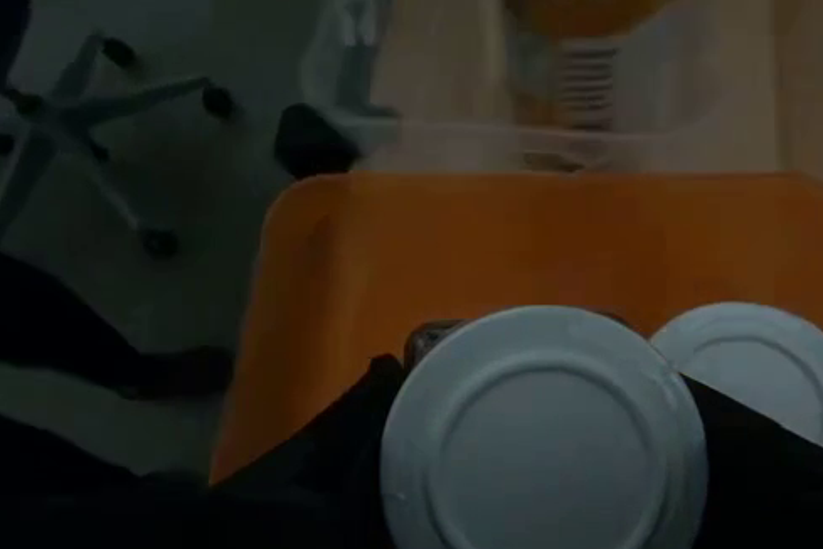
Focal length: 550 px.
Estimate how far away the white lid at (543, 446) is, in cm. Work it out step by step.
True span ~ 4.5 cm
Edge pixels: (382, 448), (704, 445)
Span in the image = sqrt((704 - 382)**2 + (448 - 445)**2) = 322 px
Distance = focal length * true span / span in the image = 550 * 4.5 / 322 = 7.7 cm
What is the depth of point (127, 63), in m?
1.430
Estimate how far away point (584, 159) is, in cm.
24.5
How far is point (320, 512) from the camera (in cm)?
5.6
